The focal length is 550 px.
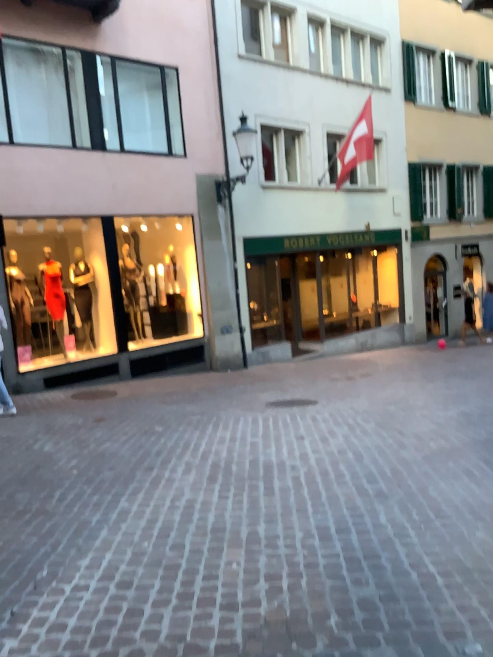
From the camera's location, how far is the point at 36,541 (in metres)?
3.20

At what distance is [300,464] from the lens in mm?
4297

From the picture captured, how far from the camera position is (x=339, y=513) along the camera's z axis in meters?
3.37

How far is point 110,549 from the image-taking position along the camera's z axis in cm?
305

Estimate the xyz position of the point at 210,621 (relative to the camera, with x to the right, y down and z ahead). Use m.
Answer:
(-0.15, 1.29, 2.36)

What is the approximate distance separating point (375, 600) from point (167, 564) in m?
1.07

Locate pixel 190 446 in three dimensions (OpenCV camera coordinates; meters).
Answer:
(-0.49, 1.10, 4.83)

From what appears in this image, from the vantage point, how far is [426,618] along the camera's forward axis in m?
2.30

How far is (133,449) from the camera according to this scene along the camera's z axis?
4797 mm

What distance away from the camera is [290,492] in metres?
3.74

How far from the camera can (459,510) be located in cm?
337

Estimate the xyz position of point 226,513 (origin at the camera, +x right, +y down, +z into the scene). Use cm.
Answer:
(-12, 121, 345)

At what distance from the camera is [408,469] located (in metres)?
4.10

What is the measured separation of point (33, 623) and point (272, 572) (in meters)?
1.11
